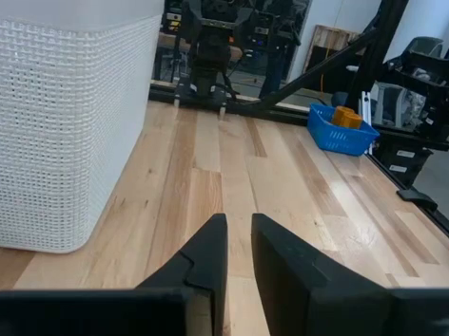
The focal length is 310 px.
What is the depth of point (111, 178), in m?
0.35
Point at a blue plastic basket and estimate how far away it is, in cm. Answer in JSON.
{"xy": [338, 139], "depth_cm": 62.6}
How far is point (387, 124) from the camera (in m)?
0.81
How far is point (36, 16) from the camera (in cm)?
16.8
